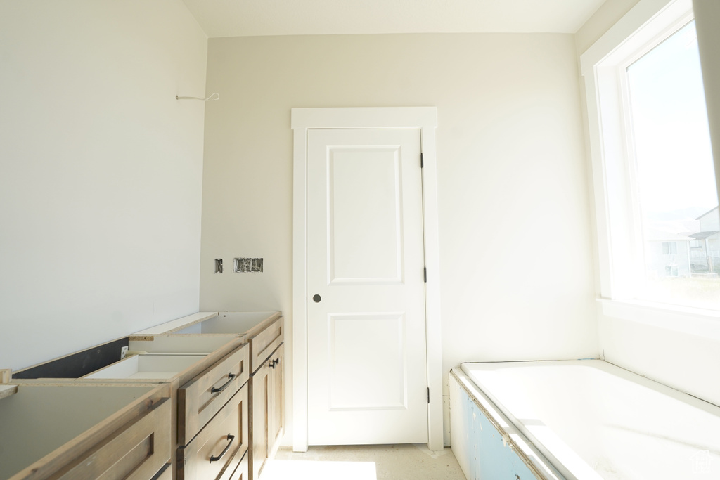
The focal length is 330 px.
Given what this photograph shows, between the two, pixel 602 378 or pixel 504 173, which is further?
pixel 504 173

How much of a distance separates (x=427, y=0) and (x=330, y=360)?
227 centimetres

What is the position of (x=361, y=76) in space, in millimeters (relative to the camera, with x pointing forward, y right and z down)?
(2240, 12, -1108)

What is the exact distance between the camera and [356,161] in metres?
2.19

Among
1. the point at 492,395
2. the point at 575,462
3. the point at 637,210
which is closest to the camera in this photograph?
the point at 575,462

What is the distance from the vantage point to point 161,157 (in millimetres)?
1745

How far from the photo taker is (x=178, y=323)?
173 centimetres

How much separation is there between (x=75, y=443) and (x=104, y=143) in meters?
1.19

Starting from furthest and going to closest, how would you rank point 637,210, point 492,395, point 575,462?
point 637,210
point 492,395
point 575,462

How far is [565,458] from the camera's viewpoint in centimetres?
110

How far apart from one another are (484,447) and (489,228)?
49.5 inches

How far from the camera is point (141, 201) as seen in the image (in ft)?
5.21

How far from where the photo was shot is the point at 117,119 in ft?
4.70

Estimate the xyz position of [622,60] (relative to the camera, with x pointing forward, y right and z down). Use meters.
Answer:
(2.04, 1.62, -1.10)

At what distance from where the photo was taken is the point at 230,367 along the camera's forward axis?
1.31m

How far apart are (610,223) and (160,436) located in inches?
97.0

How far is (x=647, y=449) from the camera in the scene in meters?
1.35

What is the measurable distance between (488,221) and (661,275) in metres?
0.96

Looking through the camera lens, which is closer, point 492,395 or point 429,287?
point 492,395

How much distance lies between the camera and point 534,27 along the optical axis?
222 cm

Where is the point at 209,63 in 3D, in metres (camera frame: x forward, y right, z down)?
(2.25, -1.02, -1.20)

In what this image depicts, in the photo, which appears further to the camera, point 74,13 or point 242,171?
point 242,171

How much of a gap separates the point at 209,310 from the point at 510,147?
2246 millimetres
